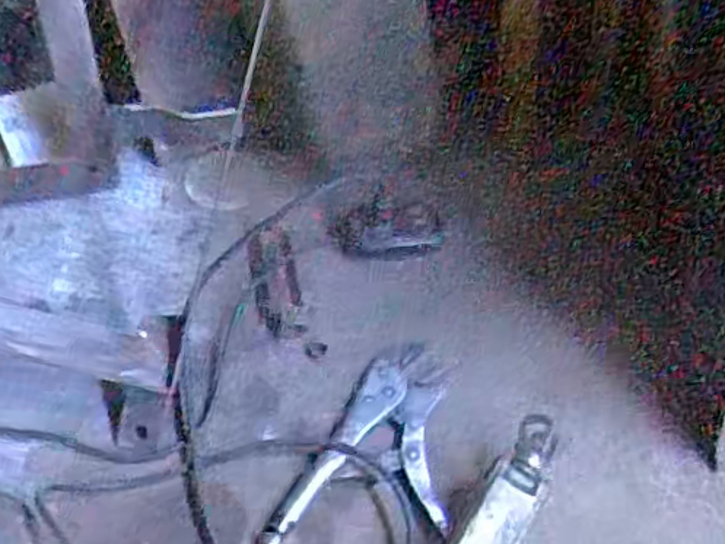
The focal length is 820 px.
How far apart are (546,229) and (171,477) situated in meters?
0.377

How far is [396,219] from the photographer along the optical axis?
771mm

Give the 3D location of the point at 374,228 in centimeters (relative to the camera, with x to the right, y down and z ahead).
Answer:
(1.1, -4.1, 77.5)

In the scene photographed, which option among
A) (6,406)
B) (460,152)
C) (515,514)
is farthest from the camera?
(460,152)

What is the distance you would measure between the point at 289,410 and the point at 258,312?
0.098 m

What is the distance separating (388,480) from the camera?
0.650 meters

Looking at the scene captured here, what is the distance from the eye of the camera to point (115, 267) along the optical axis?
29.52 inches

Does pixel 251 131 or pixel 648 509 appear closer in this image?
pixel 648 509

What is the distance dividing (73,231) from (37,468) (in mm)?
231

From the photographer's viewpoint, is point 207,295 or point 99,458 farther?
point 207,295

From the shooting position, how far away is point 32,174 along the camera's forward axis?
2.598 ft

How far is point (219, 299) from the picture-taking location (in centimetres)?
73.3

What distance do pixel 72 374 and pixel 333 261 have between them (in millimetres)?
257

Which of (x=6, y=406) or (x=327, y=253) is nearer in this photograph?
(x=6, y=406)

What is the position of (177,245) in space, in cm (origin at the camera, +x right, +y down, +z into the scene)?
(-17.4, -2.5, 76.7)

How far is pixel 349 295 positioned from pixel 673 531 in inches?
13.08

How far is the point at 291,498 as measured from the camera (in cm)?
62.3

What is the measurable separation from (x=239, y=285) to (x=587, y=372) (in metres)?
0.313

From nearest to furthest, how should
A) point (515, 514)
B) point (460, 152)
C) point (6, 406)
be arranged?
point (515, 514) < point (6, 406) < point (460, 152)

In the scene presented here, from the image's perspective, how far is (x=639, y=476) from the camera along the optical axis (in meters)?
0.672

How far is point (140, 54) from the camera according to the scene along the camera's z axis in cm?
75.2

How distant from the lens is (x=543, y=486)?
0.616 meters

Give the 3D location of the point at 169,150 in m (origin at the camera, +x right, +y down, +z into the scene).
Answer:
(-0.187, -0.118, 0.792)
